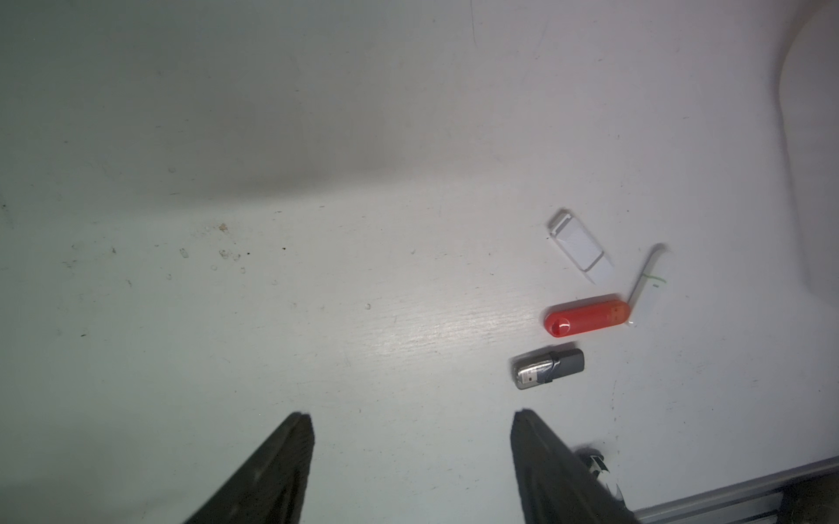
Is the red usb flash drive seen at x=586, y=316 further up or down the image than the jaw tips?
up
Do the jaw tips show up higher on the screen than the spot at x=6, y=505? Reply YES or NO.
YES
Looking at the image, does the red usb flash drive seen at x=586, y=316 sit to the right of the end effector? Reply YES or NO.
YES
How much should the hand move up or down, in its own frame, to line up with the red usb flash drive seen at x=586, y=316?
down: 4.3 centimeters
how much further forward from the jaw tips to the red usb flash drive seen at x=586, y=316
11.0 centimeters
